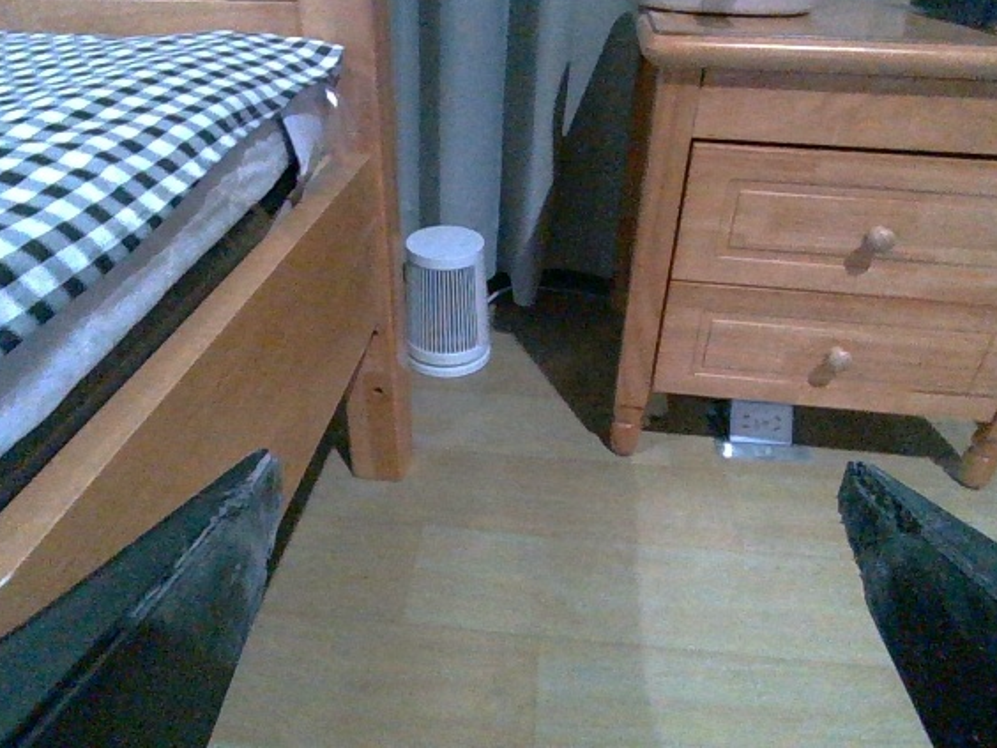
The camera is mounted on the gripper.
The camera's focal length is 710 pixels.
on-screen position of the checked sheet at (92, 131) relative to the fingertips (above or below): above
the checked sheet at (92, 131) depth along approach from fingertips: 9.4 inches
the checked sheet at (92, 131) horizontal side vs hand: left
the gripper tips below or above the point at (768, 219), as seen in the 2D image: below
